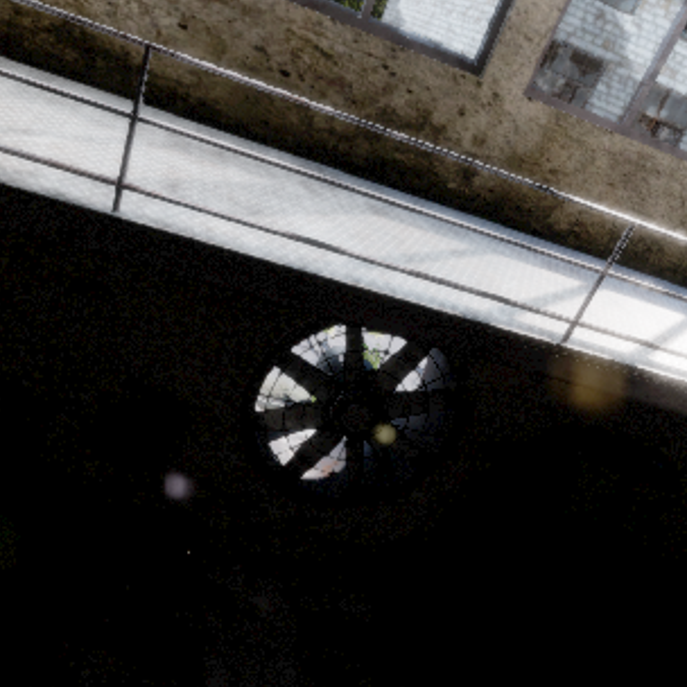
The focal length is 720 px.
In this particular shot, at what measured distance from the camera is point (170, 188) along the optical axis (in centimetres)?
378

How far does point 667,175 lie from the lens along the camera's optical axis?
6.34m

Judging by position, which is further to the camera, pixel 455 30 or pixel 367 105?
pixel 455 30

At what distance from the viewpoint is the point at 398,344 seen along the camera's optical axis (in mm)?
15908

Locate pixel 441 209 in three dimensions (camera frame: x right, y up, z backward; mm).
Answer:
(750, 1009, -5959)

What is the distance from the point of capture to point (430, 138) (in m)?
5.83

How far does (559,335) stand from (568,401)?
3.44 metres

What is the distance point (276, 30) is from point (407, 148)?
4.13ft

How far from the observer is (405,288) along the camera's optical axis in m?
3.74

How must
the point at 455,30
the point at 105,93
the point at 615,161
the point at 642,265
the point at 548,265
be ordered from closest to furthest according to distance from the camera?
the point at 105,93 → the point at 548,265 → the point at 615,161 → the point at 642,265 → the point at 455,30

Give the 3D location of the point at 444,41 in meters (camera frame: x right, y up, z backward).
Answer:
(4.23, 12.79, -34.29)

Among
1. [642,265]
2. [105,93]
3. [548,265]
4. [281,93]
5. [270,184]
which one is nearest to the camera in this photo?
[281,93]

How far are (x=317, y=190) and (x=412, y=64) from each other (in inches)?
52.6

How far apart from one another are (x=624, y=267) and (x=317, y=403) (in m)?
2.94

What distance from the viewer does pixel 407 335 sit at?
379cm

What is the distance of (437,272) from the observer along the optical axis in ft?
13.9

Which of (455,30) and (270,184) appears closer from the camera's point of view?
(270,184)

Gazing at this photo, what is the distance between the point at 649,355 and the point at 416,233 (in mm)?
1607

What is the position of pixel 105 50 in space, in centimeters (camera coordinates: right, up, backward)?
(-162, 193, -514)

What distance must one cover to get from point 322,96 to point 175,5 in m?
1.14

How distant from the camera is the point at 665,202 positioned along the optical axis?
645 cm

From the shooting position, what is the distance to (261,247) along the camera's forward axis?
3472 mm

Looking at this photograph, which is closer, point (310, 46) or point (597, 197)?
point (310, 46)
